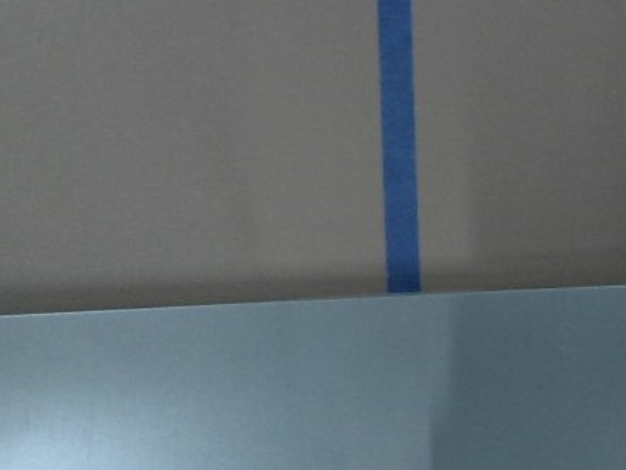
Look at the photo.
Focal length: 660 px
Input: Range to the spot at pixel [270, 78]? Give it in inches. Reply in plain English.
Output: Along the camera's viewing axis, the spot at pixel [270, 78] is 7.8 inches out.
Input: Along the viewing direction, how far away is the spot at pixel [29, 369]? Give it in inches. Reply in plain English.
Output: The spot at pixel [29, 369] is at a depth of 7.8 inches.
Input: Less than 4 inches from the camera: is that where the spot at pixel [144, 469] is?
Output: Nope.
Input: What's the distance to the spot at pixel [398, 100] from the camera position? Give it in inches. Reply in plain English.
Output: The range from the camera to the spot at pixel [398, 100] is 7.7 inches.
Input: camera to the spot at pixel [134, 186] distance pls
Give it in inches. Reply in plain English.
Output: The spot at pixel [134, 186] sits 8.0 inches from the camera.
Input: What's the 3D distance the spot at pixel [144, 469] to the spot at pixel [270, 78]? Give it in inches. Reply in plain English.
Output: Going straight from the spot at pixel [144, 469] to the spot at pixel [270, 78] covers 4.7 inches.
